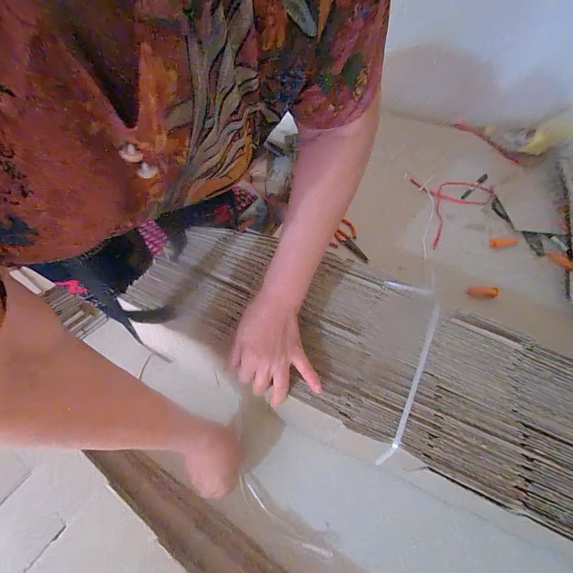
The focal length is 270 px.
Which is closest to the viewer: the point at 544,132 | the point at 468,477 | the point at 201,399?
the point at 468,477

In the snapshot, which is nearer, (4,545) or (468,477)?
(468,477)

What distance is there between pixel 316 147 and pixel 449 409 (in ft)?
1.125

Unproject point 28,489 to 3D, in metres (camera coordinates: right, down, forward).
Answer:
(-0.336, 0.264, 0.354)

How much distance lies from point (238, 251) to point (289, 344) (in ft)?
0.716

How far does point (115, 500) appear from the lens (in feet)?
1.134

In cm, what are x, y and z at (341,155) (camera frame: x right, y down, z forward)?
(5.8, -13.9, 28.8)

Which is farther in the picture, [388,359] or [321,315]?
[321,315]

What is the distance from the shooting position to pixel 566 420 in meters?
0.317

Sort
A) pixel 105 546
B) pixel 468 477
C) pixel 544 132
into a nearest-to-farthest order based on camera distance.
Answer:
pixel 468 477 < pixel 105 546 < pixel 544 132

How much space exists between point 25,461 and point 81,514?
0.115 meters

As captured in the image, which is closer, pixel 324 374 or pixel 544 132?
pixel 324 374

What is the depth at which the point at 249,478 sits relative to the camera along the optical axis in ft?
1.339

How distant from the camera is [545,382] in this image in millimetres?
339

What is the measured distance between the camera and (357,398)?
0.342 m

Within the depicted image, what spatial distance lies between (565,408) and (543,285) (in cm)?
32.4

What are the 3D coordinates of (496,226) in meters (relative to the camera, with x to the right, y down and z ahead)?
(0.489, -0.140, 0.635)

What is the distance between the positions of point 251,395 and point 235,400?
28 millimetres

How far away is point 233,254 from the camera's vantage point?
48.0 cm

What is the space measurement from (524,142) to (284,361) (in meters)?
0.864

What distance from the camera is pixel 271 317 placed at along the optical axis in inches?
13.06

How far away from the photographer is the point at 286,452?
42.9 centimetres

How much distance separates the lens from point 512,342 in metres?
0.366
